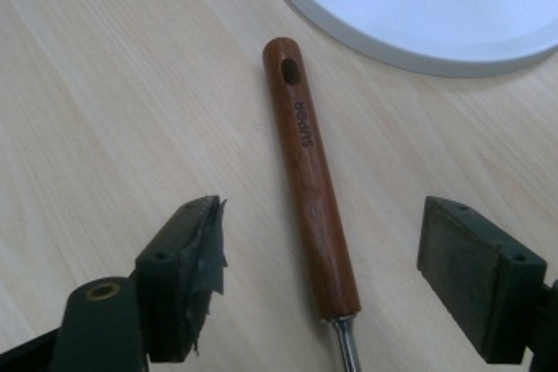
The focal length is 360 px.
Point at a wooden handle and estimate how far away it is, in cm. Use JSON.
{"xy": [335, 292], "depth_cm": 12.7}
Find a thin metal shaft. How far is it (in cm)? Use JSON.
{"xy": [343, 323], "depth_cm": 12.7}
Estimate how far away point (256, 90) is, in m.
0.172
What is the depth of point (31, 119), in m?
0.159
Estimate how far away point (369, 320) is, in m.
0.145
